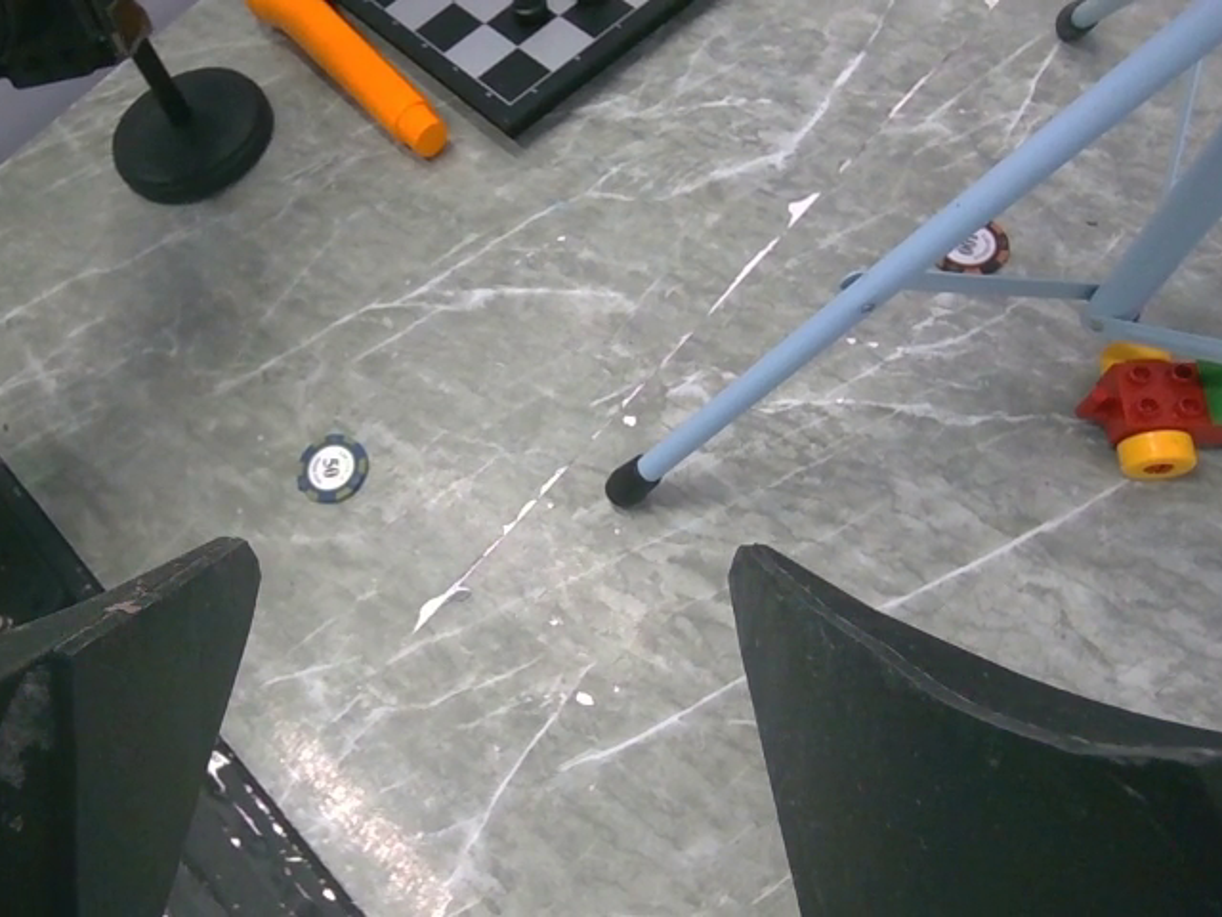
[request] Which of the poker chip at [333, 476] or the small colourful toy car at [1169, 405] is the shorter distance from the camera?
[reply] The small colourful toy car.
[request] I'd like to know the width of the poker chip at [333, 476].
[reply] 3.8 centimetres.
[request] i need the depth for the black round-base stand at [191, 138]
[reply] 56.3 centimetres.
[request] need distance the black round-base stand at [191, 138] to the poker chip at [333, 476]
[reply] 28.2 centimetres.
